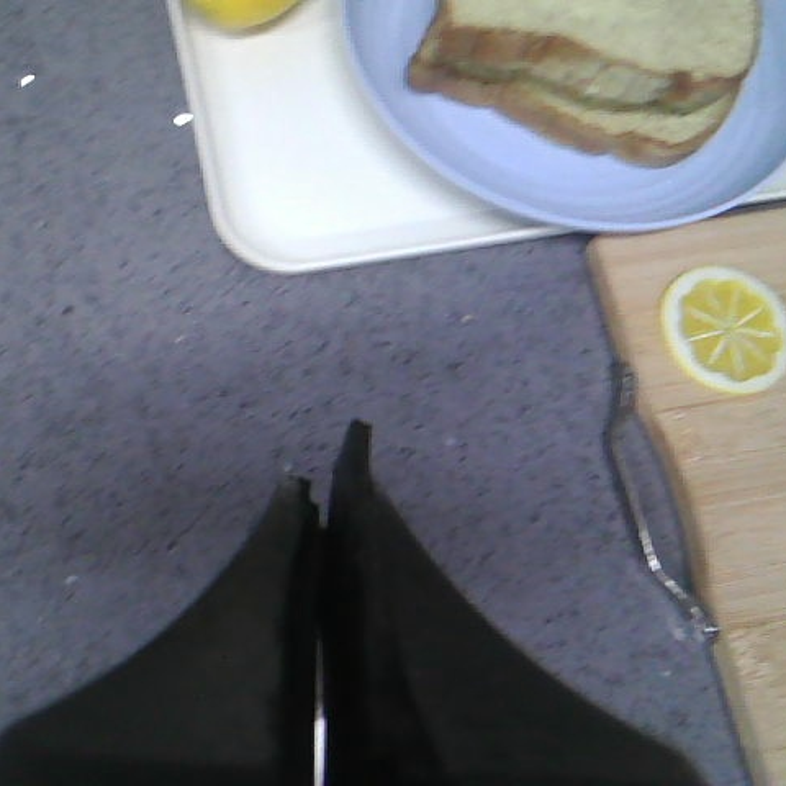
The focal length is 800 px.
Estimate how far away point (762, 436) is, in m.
0.347
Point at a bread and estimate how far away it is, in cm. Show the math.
Location: (670, 56)
Edge pixels: (418, 56), (754, 56)
Apparent size = 754 − 418 = 336 px
Real size ≈ 14.6 cm
Distance = focal length × real size ÷ apparent size = 800 × 14.6 ÷ 336 = 34.8 cm
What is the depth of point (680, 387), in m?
0.350
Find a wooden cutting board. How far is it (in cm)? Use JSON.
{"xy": [765, 465], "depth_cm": 34.3}
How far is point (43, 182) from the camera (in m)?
0.373
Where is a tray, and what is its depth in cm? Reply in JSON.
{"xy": [313, 187], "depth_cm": 38.3}
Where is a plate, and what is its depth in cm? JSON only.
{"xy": [528, 176], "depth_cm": 38.9}
